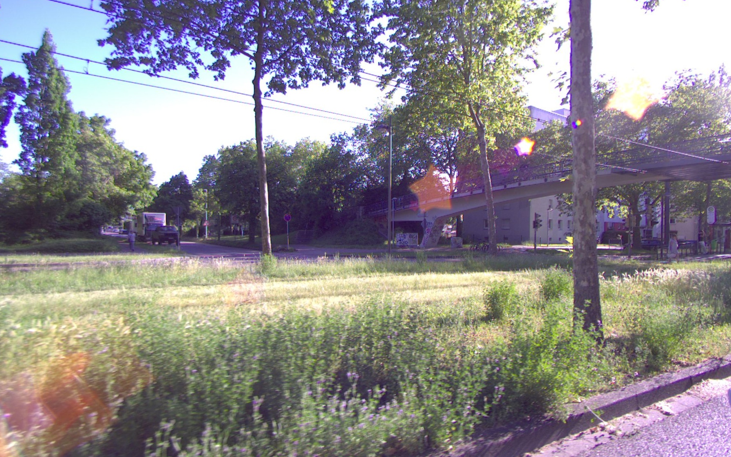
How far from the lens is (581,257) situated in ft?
16.1

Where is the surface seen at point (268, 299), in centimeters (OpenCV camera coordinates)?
(-190, 133, 782)

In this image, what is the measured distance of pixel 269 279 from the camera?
1083 cm

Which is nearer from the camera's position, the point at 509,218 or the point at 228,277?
the point at 228,277

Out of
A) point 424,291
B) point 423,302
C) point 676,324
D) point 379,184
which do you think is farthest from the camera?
point 379,184

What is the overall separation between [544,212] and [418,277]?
5297 cm

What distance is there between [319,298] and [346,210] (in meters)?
40.6

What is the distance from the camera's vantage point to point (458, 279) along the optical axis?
11.3 metres

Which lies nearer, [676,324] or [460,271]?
[676,324]

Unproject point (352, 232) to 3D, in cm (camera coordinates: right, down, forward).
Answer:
(-136, 44, 4080)

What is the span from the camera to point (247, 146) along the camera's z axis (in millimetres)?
37482

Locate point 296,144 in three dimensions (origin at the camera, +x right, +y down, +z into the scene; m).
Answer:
(-12.85, -14.99, 74.14)

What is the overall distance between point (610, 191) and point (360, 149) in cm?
2956

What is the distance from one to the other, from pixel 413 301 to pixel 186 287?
5.40m

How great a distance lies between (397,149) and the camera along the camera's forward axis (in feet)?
152

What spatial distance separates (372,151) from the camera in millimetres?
50975

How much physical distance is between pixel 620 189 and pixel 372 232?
2373 centimetres

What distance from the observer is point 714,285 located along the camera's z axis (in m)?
10.2

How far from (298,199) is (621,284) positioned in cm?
3812

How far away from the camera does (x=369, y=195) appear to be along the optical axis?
53.3 m

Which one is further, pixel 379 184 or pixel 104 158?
pixel 379 184

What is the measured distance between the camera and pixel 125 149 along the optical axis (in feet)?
134

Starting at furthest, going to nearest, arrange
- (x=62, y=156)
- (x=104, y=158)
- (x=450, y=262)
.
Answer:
(x=104, y=158) > (x=62, y=156) > (x=450, y=262)
